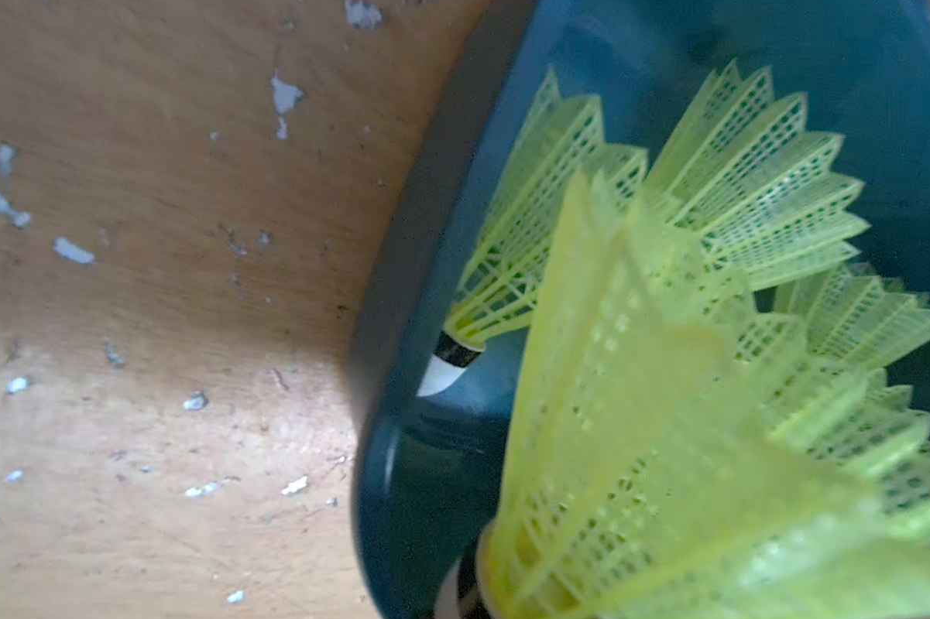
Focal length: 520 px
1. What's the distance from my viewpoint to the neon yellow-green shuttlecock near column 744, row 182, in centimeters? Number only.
15.0
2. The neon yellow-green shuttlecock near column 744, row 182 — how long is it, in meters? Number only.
0.067
